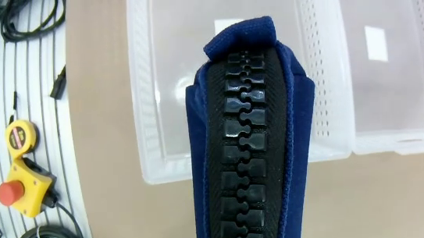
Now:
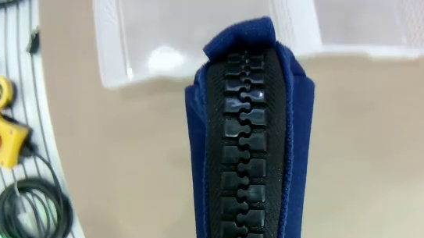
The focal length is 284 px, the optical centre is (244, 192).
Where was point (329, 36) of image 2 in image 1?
[363, 125]
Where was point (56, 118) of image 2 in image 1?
[89, 188]
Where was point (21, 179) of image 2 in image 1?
[42, 224]
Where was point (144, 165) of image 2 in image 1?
out of view
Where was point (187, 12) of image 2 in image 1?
hidden
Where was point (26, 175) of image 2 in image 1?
[48, 223]
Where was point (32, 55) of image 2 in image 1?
[56, 100]
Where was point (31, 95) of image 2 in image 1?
[55, 143]
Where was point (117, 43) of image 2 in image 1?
[155, 123]
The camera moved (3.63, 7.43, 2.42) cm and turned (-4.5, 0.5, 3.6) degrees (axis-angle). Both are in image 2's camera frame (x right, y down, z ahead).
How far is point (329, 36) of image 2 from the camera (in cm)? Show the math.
Match in image 1: (363, 125)
Lens distortion: too large to triangulate
Depth: about 32.3 cm
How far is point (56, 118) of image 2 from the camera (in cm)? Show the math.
Match in image 1: (89, 188)
Lens distortion: too large to triangulate
Depth: about 28.8 cm
